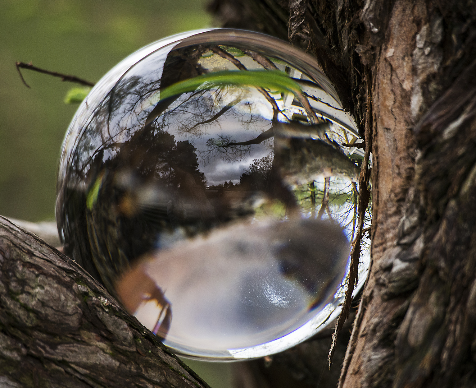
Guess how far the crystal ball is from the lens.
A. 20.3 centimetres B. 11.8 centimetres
B. 11.8 centimetres

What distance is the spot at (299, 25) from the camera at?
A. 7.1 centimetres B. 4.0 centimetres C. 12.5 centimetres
C. 12.5 centimetres

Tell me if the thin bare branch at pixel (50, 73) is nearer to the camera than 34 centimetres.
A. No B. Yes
B. Yes

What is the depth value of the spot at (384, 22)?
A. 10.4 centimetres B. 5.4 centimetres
A. 10.4 centimetres

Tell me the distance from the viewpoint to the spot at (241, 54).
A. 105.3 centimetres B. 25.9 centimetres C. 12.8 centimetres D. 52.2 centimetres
C. 12.8 centimetres

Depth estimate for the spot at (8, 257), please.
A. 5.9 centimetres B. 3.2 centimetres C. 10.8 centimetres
C. 10.8 centimetres

